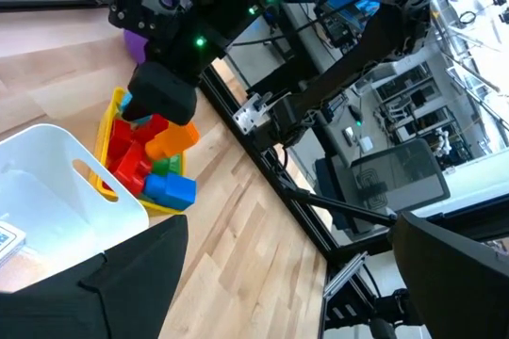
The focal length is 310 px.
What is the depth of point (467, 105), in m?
4.10
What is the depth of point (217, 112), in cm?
66.2
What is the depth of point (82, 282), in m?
0.06
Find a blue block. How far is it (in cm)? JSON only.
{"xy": [170, 189], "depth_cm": 35.3}
